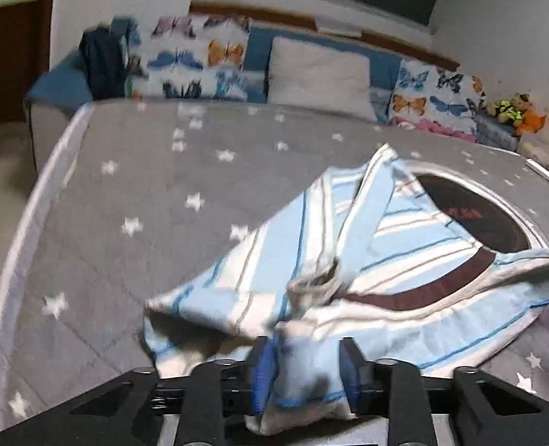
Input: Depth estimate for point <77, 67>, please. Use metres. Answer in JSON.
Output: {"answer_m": 1.196}
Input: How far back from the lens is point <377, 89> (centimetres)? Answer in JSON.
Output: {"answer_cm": 209.6}
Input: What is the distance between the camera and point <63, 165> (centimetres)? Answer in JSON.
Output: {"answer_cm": 39.1}
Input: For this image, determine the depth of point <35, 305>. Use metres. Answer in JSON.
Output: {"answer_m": 0.228}
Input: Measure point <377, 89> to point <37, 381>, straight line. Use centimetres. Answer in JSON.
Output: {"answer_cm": 226.2}
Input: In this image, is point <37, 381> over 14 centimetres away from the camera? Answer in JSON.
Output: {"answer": true}
